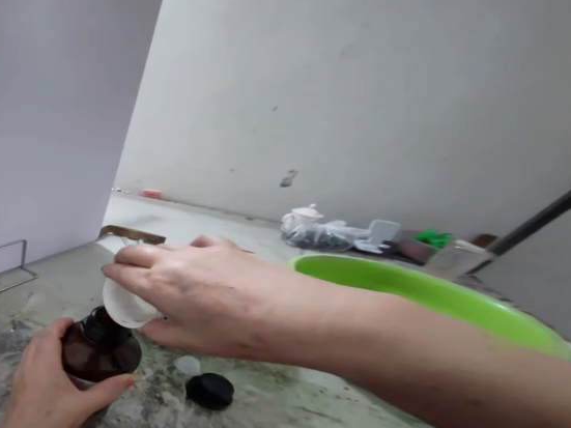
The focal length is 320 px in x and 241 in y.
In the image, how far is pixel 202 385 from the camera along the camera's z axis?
0.38 metres

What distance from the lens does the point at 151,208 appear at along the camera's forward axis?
3.916ft

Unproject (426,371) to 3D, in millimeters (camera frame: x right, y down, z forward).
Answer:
(50, 79, 165)

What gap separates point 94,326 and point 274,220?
3.939 ft

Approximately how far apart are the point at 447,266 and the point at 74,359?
1.16 m

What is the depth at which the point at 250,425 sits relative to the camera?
0.38 meters

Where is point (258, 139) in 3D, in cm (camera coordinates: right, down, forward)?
(-7.8, -32.6, 132.7)

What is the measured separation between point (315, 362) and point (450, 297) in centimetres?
60.9

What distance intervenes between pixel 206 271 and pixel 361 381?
0.286 feet

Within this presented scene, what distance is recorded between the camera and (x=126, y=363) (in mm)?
252

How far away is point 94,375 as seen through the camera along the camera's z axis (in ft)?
0.76

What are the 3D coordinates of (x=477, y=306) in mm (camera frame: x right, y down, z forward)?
(257, 196, 729)

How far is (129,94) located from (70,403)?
0.63 m

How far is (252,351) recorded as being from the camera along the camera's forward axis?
0.561 feet

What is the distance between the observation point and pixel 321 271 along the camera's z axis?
2.216 ft

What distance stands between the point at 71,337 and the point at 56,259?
1.299 feet

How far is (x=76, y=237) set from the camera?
1.958 ft

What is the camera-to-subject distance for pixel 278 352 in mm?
168
